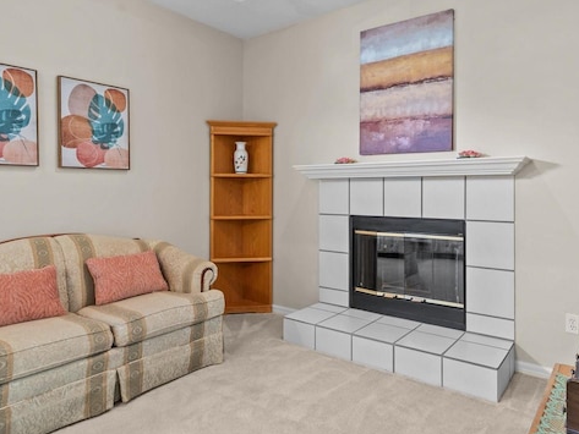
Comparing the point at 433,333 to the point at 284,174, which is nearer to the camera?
the point at 433,333

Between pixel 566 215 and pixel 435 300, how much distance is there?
1.09 metres

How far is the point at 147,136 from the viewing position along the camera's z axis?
358 centimetres

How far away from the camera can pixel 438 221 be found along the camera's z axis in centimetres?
301

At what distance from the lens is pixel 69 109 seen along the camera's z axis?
10.1 feet

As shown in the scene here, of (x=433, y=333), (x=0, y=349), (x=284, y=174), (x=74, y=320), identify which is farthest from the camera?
(x=284, y=174)

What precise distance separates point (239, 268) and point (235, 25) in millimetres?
2368

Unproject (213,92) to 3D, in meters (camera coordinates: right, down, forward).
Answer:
(-0.72, -1.21, 4.04)

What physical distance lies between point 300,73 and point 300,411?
2.82m

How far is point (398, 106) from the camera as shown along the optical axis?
3178mm

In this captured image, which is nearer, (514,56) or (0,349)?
(0,349)

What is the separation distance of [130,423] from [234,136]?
2.71 meters

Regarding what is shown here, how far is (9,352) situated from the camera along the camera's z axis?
206 cm

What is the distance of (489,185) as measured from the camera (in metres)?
2.74

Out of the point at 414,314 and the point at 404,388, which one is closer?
the point at 404,388

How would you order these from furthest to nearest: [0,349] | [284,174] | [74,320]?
[284,174]
[74,320]
[0,349]

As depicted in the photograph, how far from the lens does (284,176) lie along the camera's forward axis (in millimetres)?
4018

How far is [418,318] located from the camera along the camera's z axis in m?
3.15

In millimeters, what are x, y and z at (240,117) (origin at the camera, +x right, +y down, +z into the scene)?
(-497, -1033, 4332)

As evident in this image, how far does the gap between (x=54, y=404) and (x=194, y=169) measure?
2.22m

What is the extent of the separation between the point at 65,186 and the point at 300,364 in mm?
2085

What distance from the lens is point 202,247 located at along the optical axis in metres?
4.06

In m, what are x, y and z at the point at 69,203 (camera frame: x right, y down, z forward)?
(-1.57, -0.10, 3.15)
